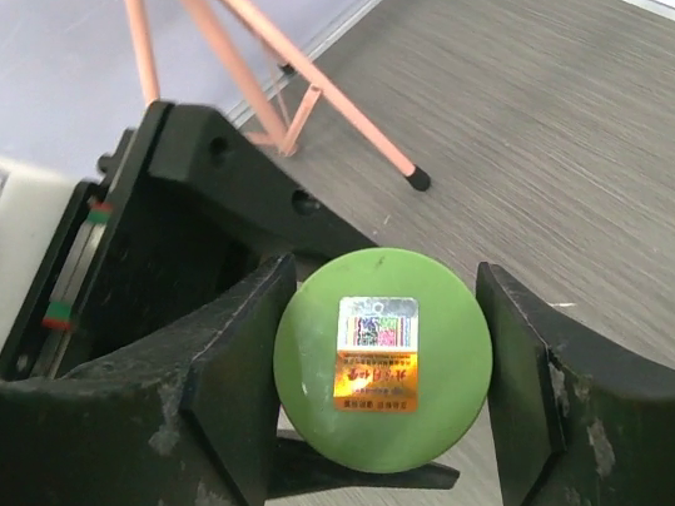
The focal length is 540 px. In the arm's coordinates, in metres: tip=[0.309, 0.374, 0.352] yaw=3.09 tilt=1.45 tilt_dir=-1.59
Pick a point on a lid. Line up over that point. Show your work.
Lid: at (383, 326)
Where the gripper would land: (497, 455)
Offset right in the picture ≈ 0.005 m, after correcting for the viewing angle (in raw pixels, the point is left of the landing spot)
Offset up in the picture ≈ -0.023 m, after correcting for the viewing angle (in raw pixels, the point is above the landing spot)
Picture right, in the arm's axes = (cos(yaw), sin(yaw)) = (cos(3.09), sin(3.09)) = (-0.999, 0.052)
Picture up, in the arm's axes = (-sin(yaw), cos(yaw)) = (-0.052, -0.999)
Move = offset right × picture right + offset up × picture up = 0.005 × (-0.999, 0.052) + (-0.023) × (-0.052, -0.999) = (-0.004, 0.023) m
New position = tip + move = (0.309, 0.374) + (-0.004, 0.023) = (0.305, 0.397) m
Length of the move = √((-0.004)² + 0.023²) = 0.023 m
Already lined up (within 0.02 m)? 0.023 ≥ 0.02, so no
